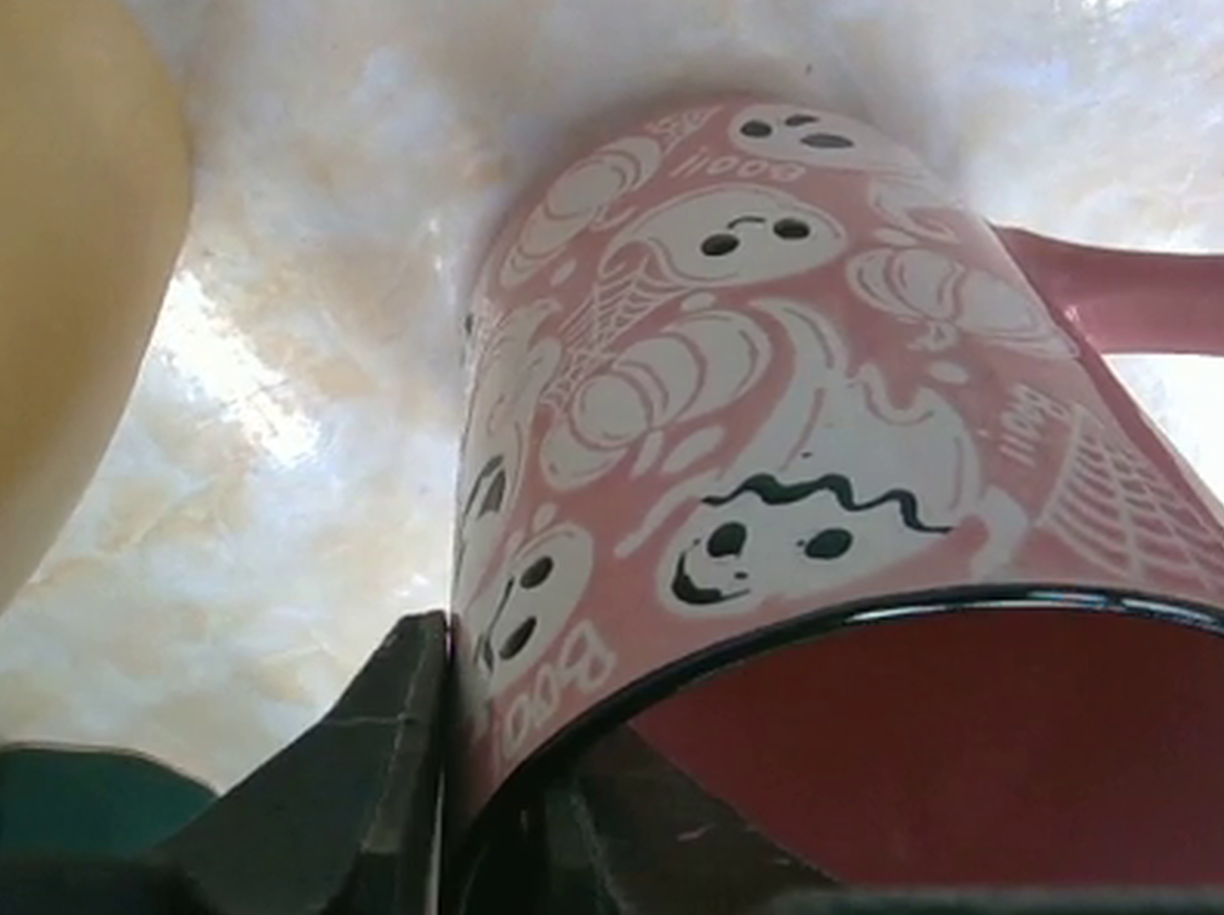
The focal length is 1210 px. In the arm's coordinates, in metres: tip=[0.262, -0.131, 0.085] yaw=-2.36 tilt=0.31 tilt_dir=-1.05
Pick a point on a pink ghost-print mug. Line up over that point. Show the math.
Pink ghost-print mug: pixel (800, 414)
Spot straight below the gripper: (482, 658)
Gap right in the picture: about 0.028 m
Gap up in the picture: about 0.044 m
Picture right, in the arm's axes = (cos(yaw), sin(yaw)) = (cos(-2.36), sin(-2.36)) = (-0.710, -0.704)
Picture up, in the arm's axes = (-sin(yaw), cos(yaw)) = (0.704, -0.710)
Move = gap right * picture right + gap up * picture up = 0.028 * (-0.710, -0.704) + 0.044 * (0.704, -0.710) = (0.011, -0.051) m
Target = tip + move = (0.262, -0.131) + (0.011, -0.051) = (0.273, -0.182) m
Length of the move = sqrt(0.011^2 + (-0.051)^2) = 0.052 m
Lined up to begin with (within 0.02 m)? 0.052 >= 0.02, so no
